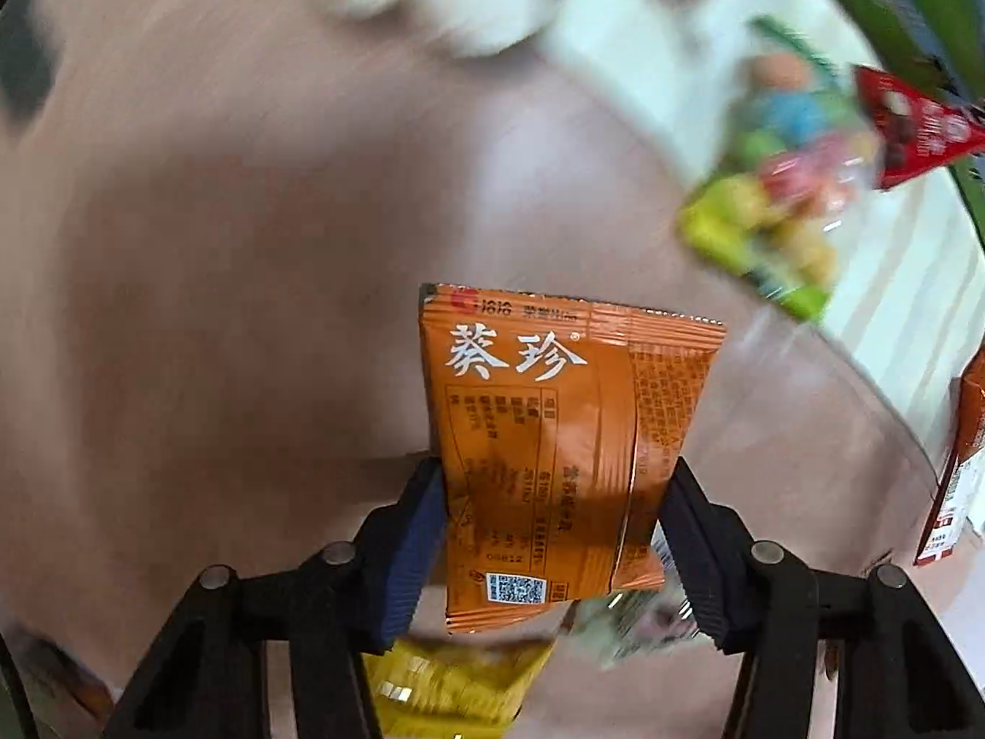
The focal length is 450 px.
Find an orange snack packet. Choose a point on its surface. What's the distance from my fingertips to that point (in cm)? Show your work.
Where the fingertips would meet: at (545, 455), depth ~ 13.1 cm
Orange snack packet: at (561, 435), depth ~ 10.0 cm
Ahead = object depth - fingertip depth = 10.0 - 13.1 = -3.1 cm
Right of the fingertips ~ 0.4 cm
Down from the fingertips ~ -1.3 cm
Distance = sqrt(ahead**2 + right**2 + down**2) = sqrt((-3.1)**2 + 0.4**2 + (-1.3)**2) = 3.4 cm
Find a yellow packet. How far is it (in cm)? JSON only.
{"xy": [452, 691], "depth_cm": 14.4}
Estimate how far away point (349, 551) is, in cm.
7.1
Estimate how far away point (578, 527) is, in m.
0.11
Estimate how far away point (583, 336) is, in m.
0.10
